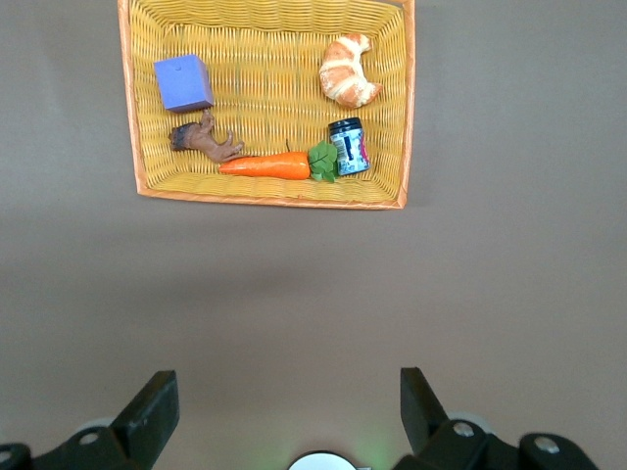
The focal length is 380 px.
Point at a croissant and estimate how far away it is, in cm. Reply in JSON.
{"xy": [345, 83], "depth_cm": 53.3}
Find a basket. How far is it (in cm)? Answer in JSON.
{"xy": [262, 48], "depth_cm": 56.7}
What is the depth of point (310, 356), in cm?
66.1
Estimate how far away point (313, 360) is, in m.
0.662
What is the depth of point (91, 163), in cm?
60.4
